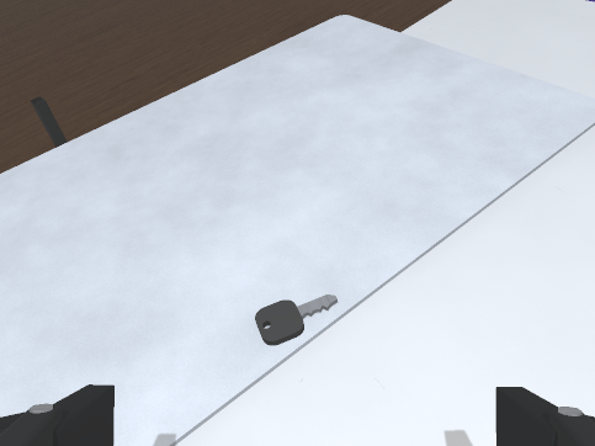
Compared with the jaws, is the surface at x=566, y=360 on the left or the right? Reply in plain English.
From the hand's current position, the surface at x=566, y=360 is to the right.
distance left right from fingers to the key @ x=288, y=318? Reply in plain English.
The left/right displacement of the key @ x=288, y=318 relative to the tool tip is 0.007 metres to the left.
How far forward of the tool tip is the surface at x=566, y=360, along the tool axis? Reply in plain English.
Projected onto the approach axis, the distance from the fingertips to the surface at x=566, y=360 comes to 0.078 metres.
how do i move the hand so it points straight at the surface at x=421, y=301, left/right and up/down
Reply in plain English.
To point right at the surface at x=421, y=301, I need to shift 0.055 metres to the right and 0.017 metres up.
